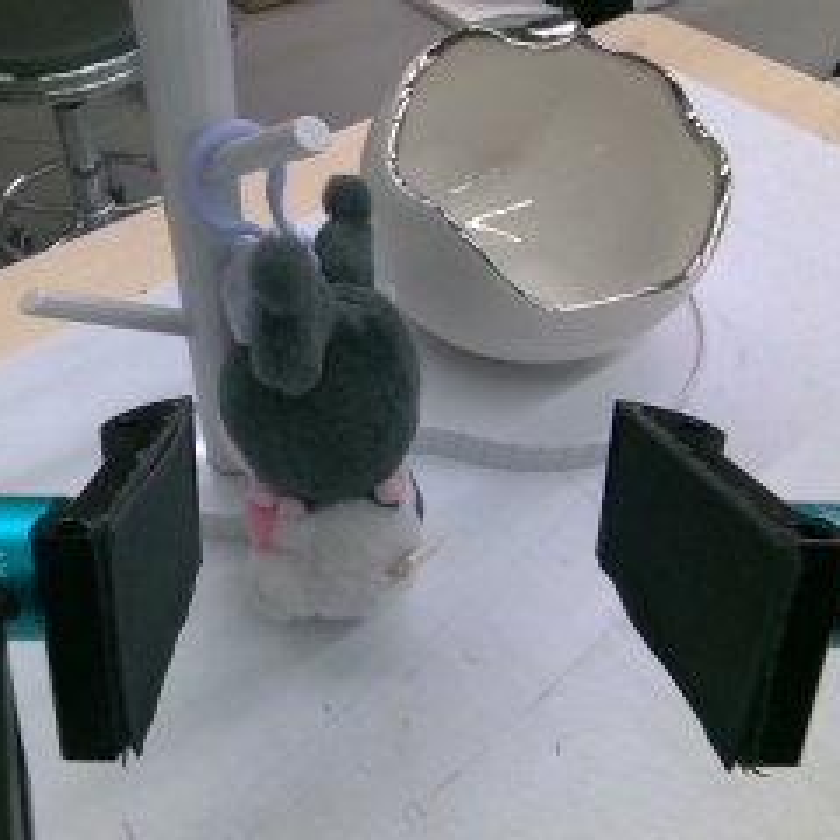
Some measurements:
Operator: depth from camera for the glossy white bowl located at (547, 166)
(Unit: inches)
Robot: About 13 in from the camera.
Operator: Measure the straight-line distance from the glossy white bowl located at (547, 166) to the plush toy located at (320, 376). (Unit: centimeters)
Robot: approx 19 cm
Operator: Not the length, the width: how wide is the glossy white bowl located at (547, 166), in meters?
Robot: I'd say 0.13 m.
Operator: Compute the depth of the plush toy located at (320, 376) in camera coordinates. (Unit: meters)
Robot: Somewhere near 0.19 m.
